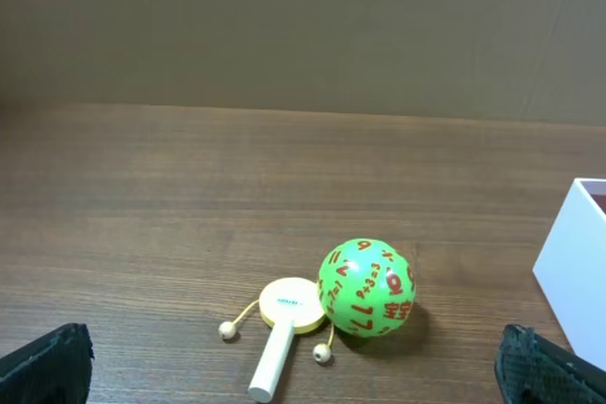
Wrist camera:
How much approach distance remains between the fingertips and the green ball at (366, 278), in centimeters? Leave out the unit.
14.2

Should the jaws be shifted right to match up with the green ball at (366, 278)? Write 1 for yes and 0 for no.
1

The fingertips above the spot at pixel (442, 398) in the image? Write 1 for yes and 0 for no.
1

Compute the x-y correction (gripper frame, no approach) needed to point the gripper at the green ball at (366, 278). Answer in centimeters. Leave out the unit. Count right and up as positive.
[4.4, -8.9]

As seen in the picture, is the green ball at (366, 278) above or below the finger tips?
above

